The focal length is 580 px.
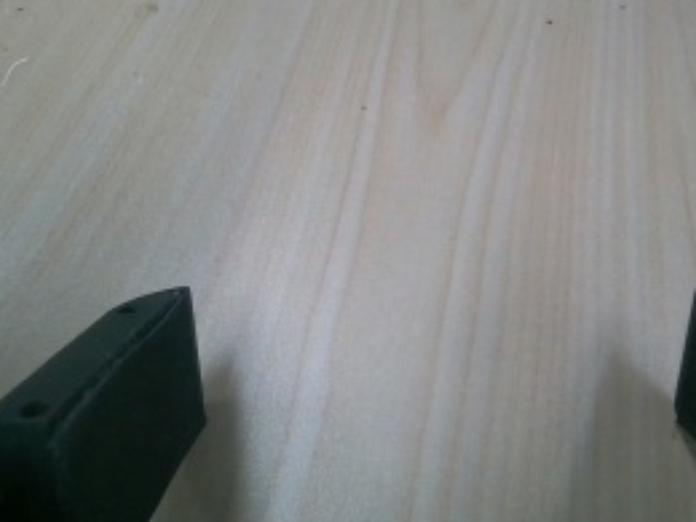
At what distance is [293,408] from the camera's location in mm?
102

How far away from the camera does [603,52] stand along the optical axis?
144 mm

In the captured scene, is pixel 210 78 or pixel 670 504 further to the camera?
pixel 210 78

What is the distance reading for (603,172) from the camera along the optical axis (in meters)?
0.125

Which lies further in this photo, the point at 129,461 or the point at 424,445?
the point at 424,445

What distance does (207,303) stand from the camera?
4.46 inches

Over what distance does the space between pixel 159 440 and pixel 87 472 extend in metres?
0.016

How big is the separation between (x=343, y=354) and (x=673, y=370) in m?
0.061

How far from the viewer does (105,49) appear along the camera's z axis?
150mm

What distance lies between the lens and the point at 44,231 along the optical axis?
4.85 inches

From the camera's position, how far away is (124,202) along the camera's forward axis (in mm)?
126

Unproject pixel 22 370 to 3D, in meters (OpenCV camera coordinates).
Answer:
(-0.059, 0.020, 0.108)

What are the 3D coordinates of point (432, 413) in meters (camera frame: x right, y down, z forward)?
(0.015, 0.027, 0.101)

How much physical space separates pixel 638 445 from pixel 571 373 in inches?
0.64

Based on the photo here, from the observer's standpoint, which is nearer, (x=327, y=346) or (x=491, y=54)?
(x=327, y=346)

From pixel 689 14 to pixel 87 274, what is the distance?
16.1cm

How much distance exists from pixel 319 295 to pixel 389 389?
0.90 inches

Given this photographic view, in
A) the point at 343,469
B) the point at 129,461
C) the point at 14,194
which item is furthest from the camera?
the point at 14,194

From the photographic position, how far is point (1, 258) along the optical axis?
0.395ft

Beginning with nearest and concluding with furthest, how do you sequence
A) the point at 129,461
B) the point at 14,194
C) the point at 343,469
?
the point at 129,461, the point at 343,469, the point at 14,194

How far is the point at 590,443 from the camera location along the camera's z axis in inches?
3.81

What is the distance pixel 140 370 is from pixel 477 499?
5.7cm

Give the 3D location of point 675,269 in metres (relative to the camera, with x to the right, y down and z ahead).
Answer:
(0.066, 0.002, 0.113)
